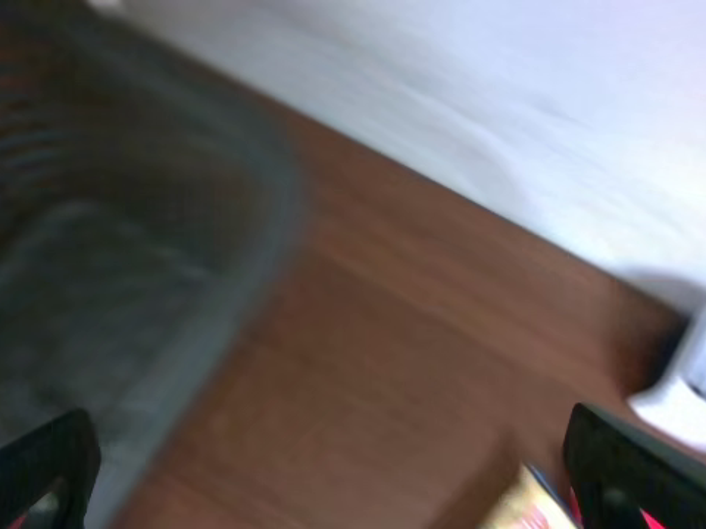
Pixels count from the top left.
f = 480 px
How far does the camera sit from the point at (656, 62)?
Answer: roughly 360 millimeters
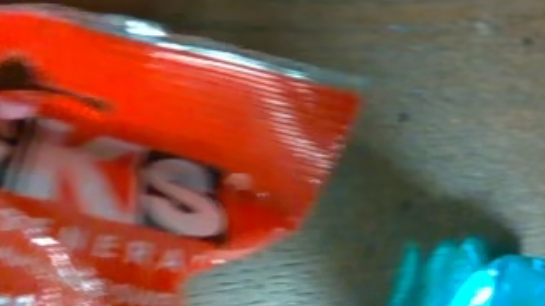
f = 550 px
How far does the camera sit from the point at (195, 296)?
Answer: roughly 138 millimeters
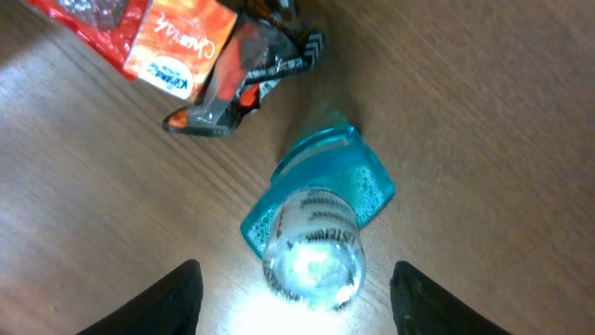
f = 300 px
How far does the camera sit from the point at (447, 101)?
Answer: roughly 240 millimeters
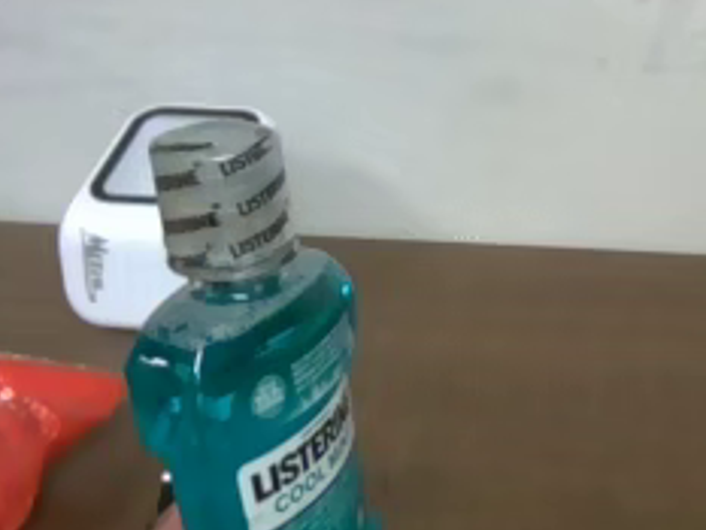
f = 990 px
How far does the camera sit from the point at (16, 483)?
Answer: roughly 402 millimeters
